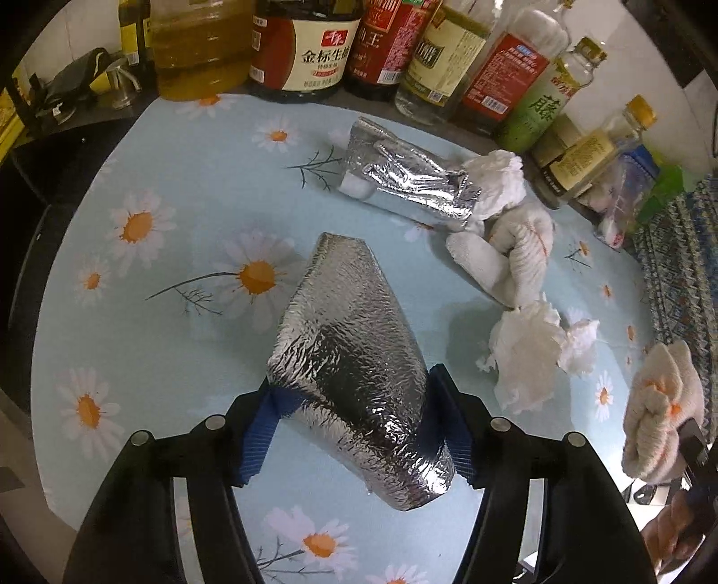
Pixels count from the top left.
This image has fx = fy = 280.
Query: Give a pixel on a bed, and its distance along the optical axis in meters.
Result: not in the image
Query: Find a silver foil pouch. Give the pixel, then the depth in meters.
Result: (350, 355), 0.091 metres
